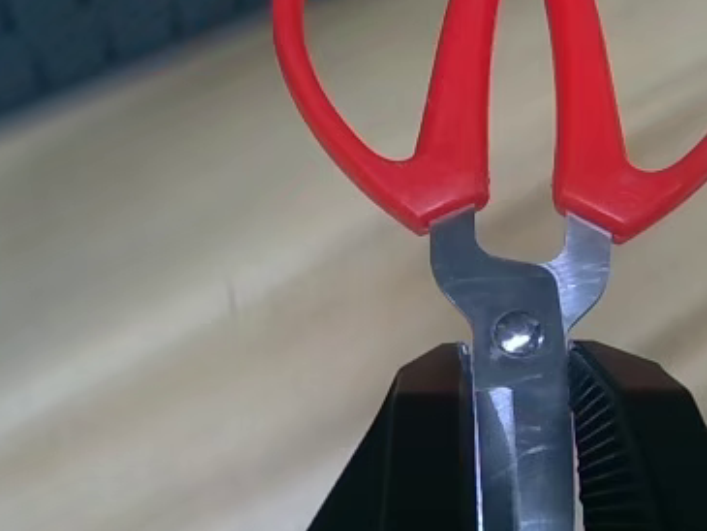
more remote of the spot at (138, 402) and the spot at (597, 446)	spot at (138, 402)
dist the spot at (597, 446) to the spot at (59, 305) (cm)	19.6
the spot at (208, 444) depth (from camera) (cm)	21.7
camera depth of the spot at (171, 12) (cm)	30.8
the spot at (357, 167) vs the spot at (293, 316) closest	spot at (357, 167)
